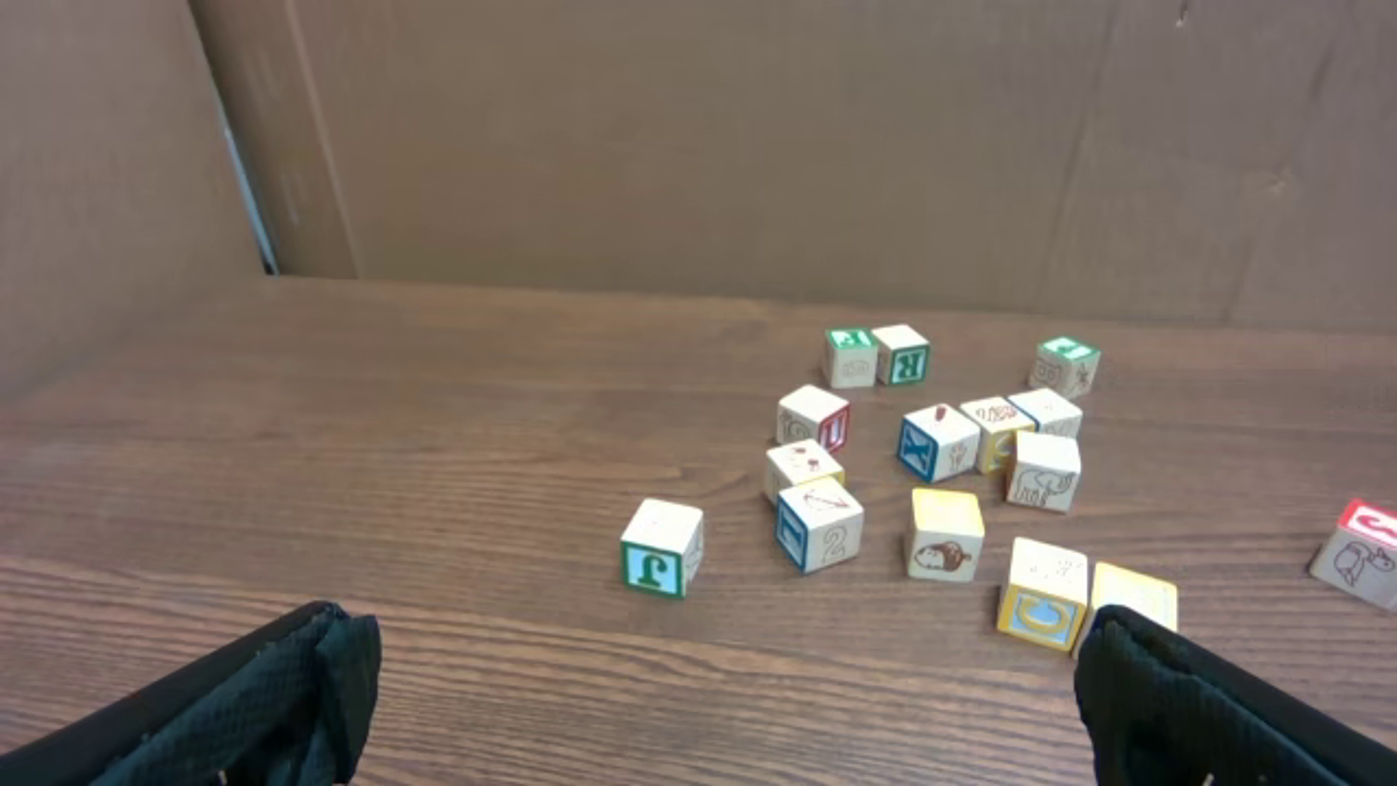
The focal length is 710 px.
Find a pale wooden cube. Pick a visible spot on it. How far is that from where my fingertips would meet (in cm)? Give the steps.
Where the fingertips would meet: pixel (693, 645), depth ≈ 9.5 cm
Pale wooden cube: pixel (944, 542), depth ≈ 31.7 cm
Forward = object depth - fingertip depth = 31.7 - 9.5 = 22.2 cm
Right of the fingertips ≈ 11.0 cm
Down from the fingertips ≈ 3.3 cm
Straight-line distance = sqrt(forward^2 + right^2 + down^2) = sqrt(22.2^2 + 11.0^2 + 3.3^2) = 25.0 cm
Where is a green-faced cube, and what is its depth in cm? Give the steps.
Position in the image: (662, 538)
Opposite edges: (652, 593), (670, 503)
Size in the image = sqrt((670 - 652)^2 + (593 - 503)^2) = 92 px
Real size ≈ 4.2 cm
Depth = focal length * real size / size in the image = 710 * 4.2 / 92 = 32.4 cm
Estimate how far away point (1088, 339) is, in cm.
54.9
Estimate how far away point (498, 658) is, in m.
0.296
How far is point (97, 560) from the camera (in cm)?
35.1
